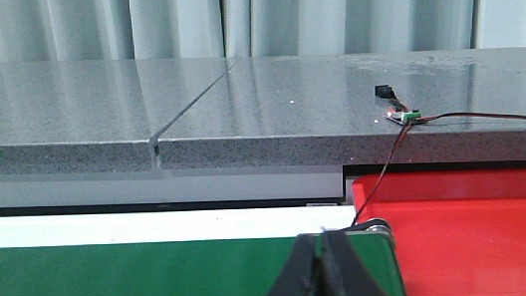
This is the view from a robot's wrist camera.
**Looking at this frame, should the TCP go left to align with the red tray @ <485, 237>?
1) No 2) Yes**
1)

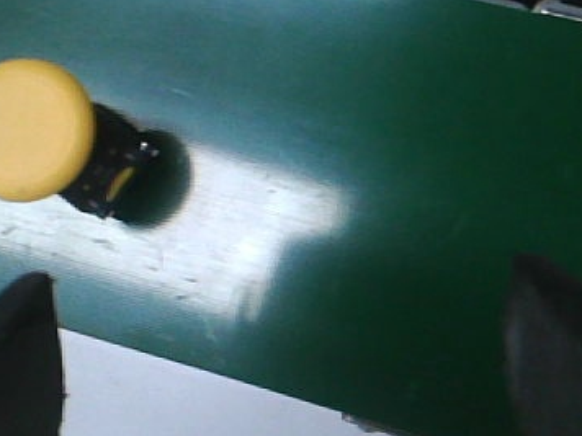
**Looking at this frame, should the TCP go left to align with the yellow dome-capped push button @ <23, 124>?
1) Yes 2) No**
1)

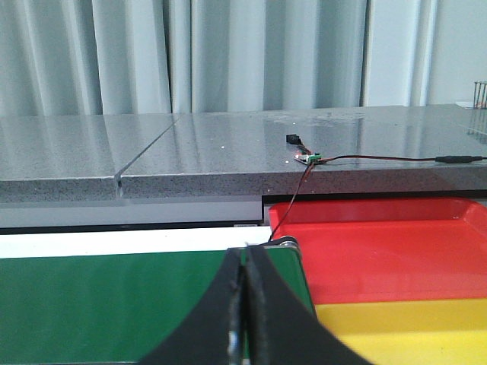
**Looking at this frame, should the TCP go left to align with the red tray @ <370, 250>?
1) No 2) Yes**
1)

